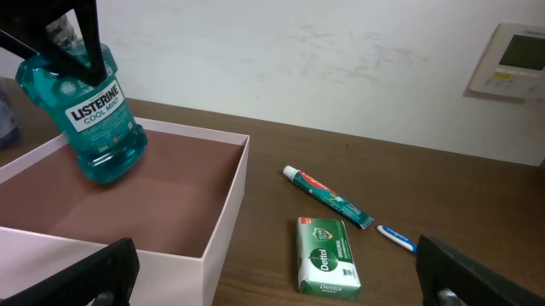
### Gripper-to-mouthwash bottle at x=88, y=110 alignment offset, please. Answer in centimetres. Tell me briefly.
I'd say 16.5cm to the left and 0.3cm up.

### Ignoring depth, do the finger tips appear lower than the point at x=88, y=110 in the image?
Yes.

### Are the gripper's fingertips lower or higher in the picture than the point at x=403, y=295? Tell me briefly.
In the picture, the gripper's fingertips appear higher than the point at x=403, y=295.

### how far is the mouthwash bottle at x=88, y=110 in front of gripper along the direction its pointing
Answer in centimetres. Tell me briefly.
16.7cm more.

